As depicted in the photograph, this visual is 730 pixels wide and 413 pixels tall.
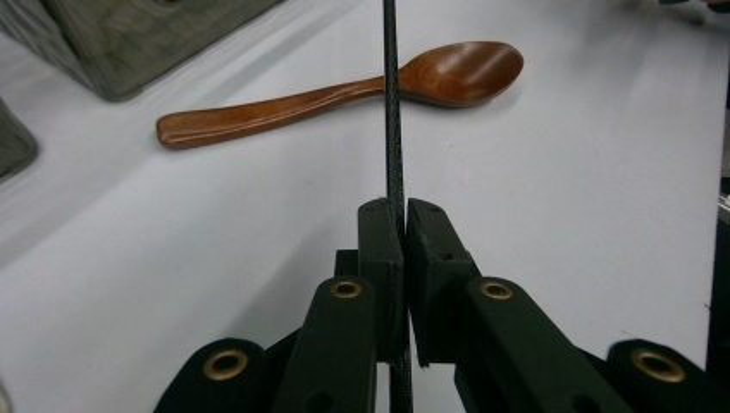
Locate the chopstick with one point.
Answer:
(391, 110)

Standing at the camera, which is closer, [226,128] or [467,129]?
[226,128]

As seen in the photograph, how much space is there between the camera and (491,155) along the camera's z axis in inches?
7.35

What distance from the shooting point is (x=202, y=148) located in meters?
0.163

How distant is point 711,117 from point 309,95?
24.7 cm

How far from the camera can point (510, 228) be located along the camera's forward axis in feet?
0.545

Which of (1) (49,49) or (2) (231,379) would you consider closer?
(2) (231,379)

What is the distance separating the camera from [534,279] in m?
0.155

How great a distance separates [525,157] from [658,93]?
123mm

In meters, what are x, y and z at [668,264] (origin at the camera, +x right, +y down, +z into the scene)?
(0.139, 0.026, 0.169)

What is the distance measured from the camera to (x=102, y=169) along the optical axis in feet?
0.492

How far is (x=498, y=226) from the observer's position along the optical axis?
0.544ft

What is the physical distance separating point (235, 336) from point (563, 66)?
9.49 inches

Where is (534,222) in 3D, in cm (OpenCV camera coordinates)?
(7.7, 0.7, 17.0)

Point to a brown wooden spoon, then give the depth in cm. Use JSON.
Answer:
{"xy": [345, 92], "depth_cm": 17.7}

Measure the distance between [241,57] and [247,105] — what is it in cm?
4.3

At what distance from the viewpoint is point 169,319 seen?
126mm

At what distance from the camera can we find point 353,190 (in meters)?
0.164
